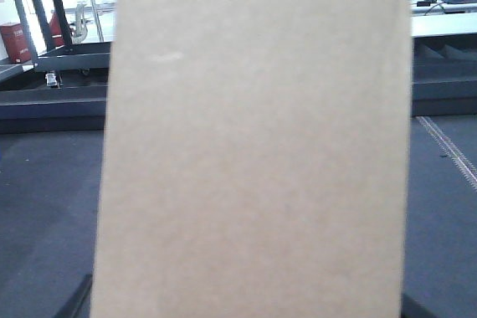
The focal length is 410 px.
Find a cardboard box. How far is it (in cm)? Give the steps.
Location: (249, 217)
Edges: (100, 193), (405, 208)
Size in the image = sqrt((405 - 100)^2 + (208 - 193)^2) = 305 px
Actual size ≈ 5.6 cm
Distance from the camera = focal length * actual size / size in the image = 410 * 5.6 / 305 = 7.5 cm
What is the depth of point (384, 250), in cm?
7.5
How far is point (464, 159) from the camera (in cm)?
79.5
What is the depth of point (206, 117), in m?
0.077
